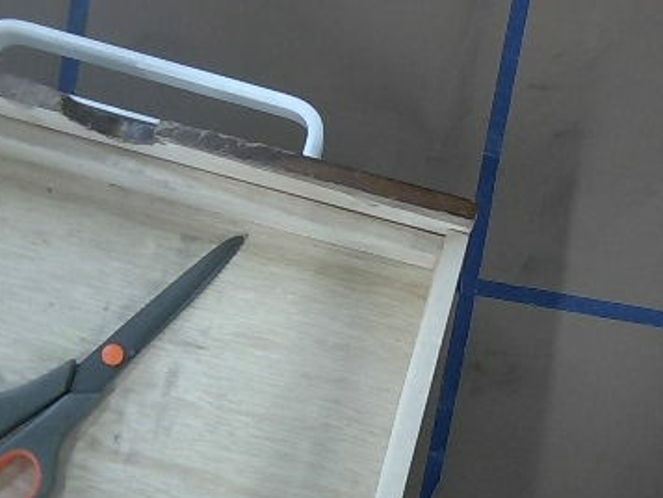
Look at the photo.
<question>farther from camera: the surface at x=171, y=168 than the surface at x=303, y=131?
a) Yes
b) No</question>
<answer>b</answer>
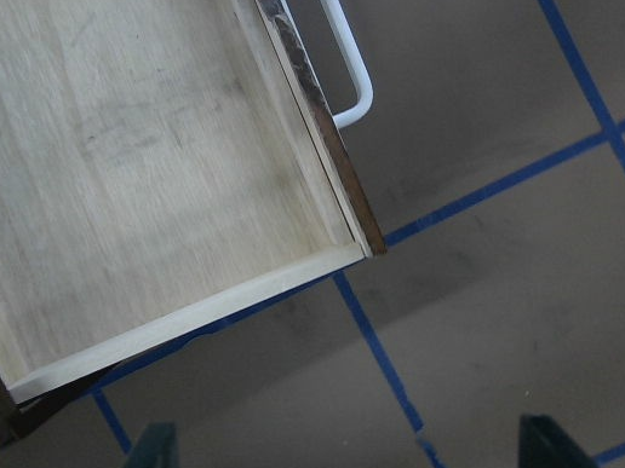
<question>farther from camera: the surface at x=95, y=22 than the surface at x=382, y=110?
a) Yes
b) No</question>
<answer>b</answer>
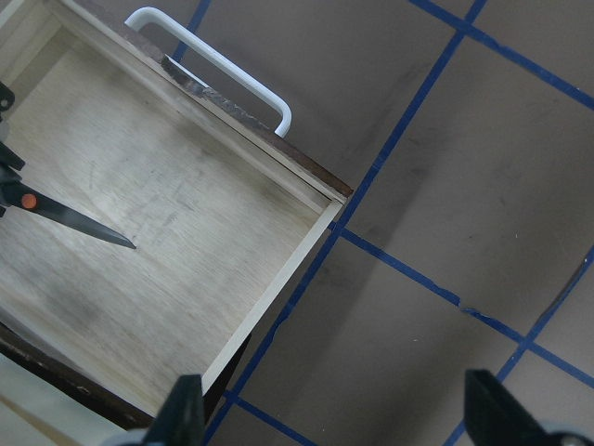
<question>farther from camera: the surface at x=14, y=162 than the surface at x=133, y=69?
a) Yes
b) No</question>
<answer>b</answer>
